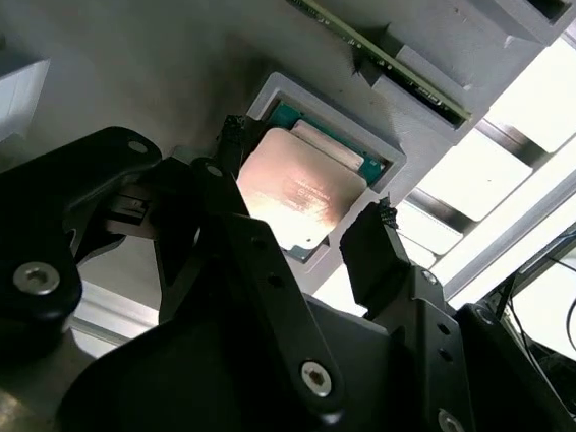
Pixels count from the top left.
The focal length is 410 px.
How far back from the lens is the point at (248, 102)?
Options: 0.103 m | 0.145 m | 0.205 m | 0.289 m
0.145 m
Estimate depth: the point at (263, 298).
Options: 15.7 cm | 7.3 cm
7.3 cm
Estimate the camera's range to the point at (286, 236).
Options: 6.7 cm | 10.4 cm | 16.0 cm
16.0 cm
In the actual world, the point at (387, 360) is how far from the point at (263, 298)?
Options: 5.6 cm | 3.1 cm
3.1 cm
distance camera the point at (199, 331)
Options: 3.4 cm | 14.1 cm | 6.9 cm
6.9 cm
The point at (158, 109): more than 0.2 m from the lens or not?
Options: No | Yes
No
